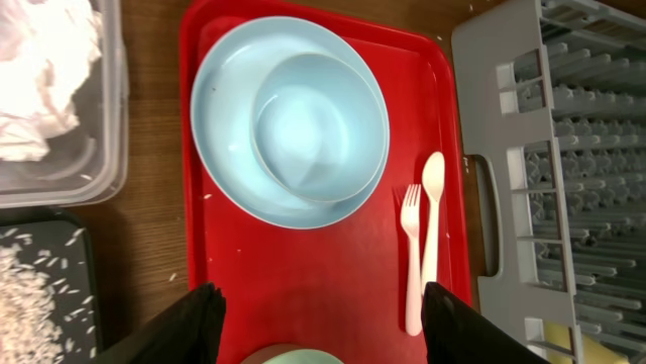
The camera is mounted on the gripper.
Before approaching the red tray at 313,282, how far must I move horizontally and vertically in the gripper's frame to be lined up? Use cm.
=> 0.9 cm to the left / 14.1 cm down
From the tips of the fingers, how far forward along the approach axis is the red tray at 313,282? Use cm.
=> ~15.9 cm
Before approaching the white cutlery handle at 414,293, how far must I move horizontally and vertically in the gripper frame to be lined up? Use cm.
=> 9.5 cm to the right / 18.2 cm down
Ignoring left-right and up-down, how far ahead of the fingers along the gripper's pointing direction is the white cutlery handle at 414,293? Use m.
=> ~0.186 m
